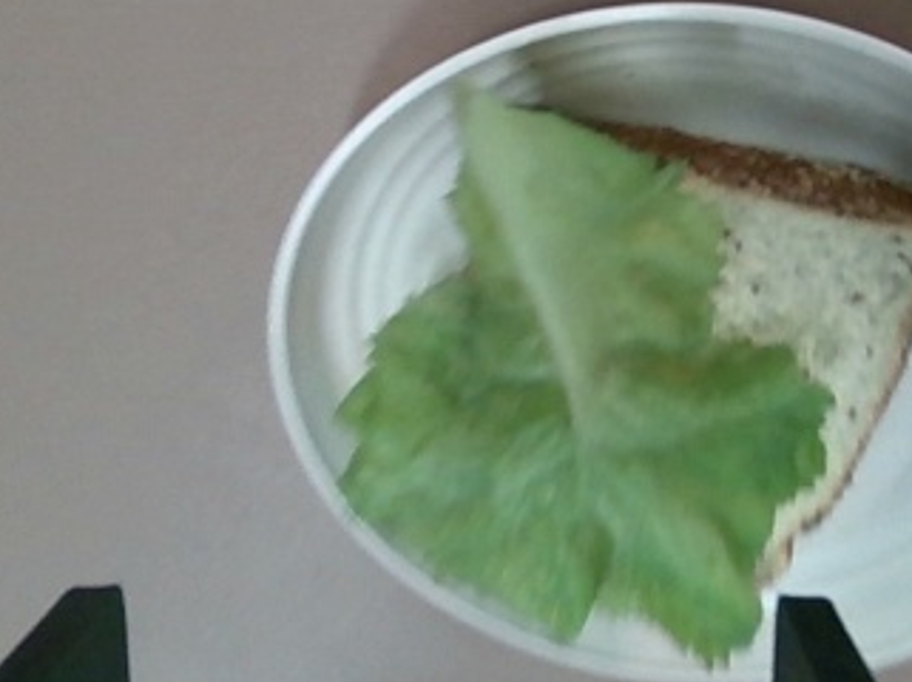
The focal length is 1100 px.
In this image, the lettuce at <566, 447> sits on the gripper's right.
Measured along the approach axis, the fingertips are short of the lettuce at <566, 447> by 94 mm.
